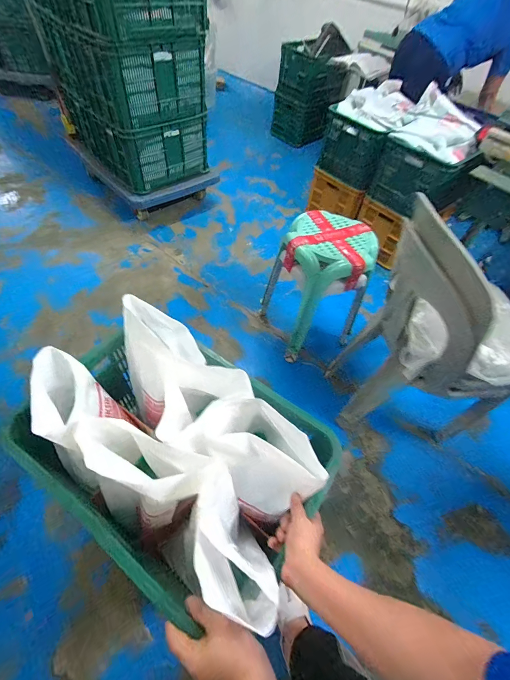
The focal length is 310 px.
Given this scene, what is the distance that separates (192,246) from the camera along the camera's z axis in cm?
187.4

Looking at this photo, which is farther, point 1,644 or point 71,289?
point 71,289

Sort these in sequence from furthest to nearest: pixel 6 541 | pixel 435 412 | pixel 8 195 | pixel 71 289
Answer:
pixel 8 195 → pixel 71 289 → pixel 435 412 → pixel 6 541

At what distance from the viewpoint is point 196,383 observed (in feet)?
1.803

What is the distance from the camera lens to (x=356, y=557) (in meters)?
0.991

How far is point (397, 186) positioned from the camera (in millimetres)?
1699

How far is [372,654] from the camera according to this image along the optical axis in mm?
335

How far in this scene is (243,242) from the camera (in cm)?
203.1

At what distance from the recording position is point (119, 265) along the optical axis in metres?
1.664

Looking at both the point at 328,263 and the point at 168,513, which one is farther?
the point at 328,263

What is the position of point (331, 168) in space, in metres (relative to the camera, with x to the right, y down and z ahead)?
(0.494, -1.101, 1.973)

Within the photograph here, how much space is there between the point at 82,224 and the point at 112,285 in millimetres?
645

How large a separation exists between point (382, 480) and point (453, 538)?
0.281 metres

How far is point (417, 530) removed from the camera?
1066 millimetres

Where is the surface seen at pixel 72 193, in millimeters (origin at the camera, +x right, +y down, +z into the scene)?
(-1236, -993, 2083)

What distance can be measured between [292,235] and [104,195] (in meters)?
1.649

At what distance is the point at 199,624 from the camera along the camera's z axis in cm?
40.5

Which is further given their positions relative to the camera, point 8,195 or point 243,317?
point 8,195

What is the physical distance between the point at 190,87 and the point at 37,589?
2116mm

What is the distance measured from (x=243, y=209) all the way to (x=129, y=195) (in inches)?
31.90

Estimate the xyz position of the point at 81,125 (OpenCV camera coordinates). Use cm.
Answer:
(-103.3, -127.6, 183.3)

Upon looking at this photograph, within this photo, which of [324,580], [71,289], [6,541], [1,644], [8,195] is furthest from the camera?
[8,195]

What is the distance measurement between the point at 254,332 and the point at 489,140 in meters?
1.518
